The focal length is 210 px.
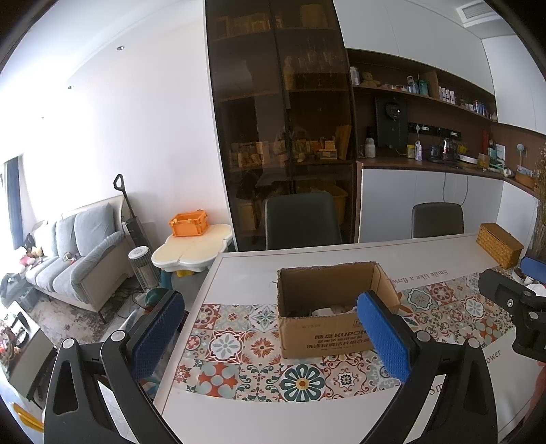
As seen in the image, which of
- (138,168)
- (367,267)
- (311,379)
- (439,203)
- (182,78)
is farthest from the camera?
(138,168)

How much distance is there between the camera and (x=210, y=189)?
169.8cm

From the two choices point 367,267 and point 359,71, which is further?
point 359,71

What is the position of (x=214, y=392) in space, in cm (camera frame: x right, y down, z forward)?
(-12.0, 34.1, 34.0)

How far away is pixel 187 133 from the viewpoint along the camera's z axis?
1.499 meters

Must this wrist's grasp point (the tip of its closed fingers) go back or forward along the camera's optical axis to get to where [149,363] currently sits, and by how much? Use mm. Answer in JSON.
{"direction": "back", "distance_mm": 63}

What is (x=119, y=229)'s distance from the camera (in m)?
1.708

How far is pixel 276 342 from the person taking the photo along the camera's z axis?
46.0 centimetres

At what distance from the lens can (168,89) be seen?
4.346ft

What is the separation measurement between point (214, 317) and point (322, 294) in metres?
0.308

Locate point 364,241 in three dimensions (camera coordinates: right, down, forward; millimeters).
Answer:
(618, 61, 1295)

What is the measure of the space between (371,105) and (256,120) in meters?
0.896

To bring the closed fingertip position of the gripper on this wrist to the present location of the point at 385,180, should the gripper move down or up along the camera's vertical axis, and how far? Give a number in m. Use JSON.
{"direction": "up", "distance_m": 0.346}

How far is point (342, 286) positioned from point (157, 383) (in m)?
0.544

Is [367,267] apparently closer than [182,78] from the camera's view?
Yes

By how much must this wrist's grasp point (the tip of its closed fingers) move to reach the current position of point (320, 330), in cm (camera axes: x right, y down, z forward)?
(9.2, 14.6, 21.9)

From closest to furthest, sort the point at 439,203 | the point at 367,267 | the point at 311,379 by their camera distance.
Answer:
the point at 311,379 < the point at 367,267 < the point at 439,203

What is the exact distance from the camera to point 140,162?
1611 mm

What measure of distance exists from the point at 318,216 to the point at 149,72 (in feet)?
6.284

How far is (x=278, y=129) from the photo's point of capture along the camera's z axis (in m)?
1.174

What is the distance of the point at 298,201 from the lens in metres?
1.100

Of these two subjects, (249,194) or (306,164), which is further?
(249,194)

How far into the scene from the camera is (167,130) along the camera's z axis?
148.8 cm

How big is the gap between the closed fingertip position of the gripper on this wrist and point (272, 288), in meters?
0.531

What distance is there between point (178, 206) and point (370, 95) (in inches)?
73.41

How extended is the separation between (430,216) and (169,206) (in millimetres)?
1969

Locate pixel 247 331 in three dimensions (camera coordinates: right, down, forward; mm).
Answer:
(-60, 255, 496)
